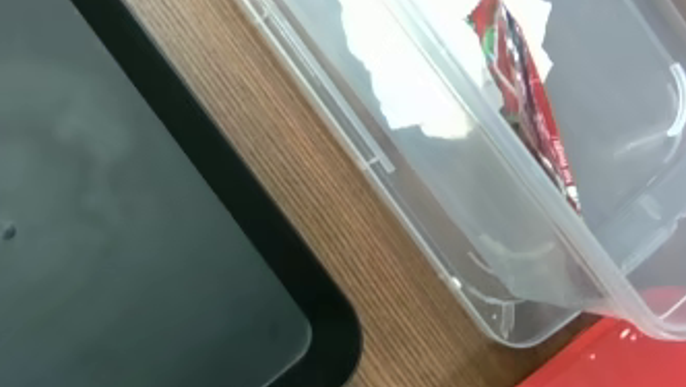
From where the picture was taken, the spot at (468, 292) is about 33.4 centimeters away.
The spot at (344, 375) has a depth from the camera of 30.5 centimeters.
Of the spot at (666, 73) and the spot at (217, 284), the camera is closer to the spot at (217, 284).
